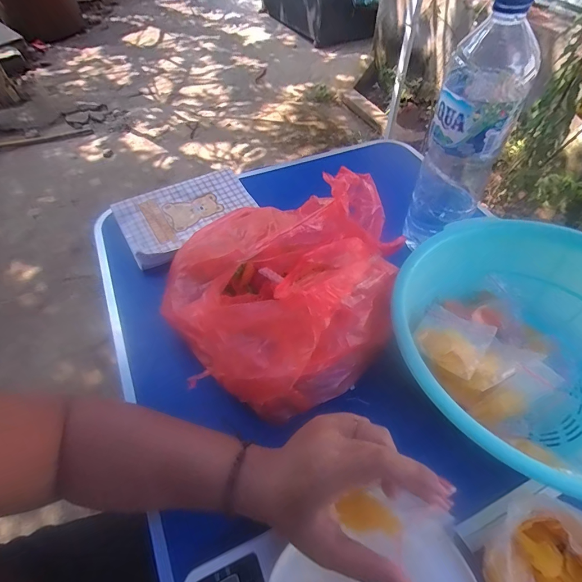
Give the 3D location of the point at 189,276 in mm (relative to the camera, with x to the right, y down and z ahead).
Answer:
(-117, -17, 413)

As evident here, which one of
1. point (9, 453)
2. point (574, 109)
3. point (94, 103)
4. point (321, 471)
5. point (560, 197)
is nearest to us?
point (321, 471)

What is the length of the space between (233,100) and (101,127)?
0.76 m

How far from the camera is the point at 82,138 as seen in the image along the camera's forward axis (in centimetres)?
184.7

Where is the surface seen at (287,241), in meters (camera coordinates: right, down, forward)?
(-0.004, -0.056, 0.404)

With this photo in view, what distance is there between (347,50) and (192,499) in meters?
2.82

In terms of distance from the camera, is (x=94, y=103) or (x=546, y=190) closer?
(x=546, y=190)

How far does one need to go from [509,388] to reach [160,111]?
7.506 ft

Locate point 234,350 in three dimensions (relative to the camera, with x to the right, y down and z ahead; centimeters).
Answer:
(-5.3, 5.6, 33.4)

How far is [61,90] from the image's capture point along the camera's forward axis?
2011 millimetres

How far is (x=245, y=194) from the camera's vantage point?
0.60 metres

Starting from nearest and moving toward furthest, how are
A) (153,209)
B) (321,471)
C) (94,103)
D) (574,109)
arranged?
(321,471)
(153,209)
(574,109)
(94,103)

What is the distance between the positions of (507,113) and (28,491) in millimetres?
565

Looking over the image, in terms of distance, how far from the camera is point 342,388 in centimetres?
38.0

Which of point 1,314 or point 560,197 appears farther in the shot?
point 560,197

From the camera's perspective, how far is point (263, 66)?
2344 mm

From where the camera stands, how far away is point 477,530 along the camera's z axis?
32.5 centimetres

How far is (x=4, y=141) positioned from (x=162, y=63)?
1092 mm

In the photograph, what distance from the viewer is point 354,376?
383 millimetres

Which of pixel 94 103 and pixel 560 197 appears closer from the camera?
pixel 560 197

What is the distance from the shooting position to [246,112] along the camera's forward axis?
82.27 inches

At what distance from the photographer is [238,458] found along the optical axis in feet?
0.95

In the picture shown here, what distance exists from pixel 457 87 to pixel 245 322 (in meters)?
0.36
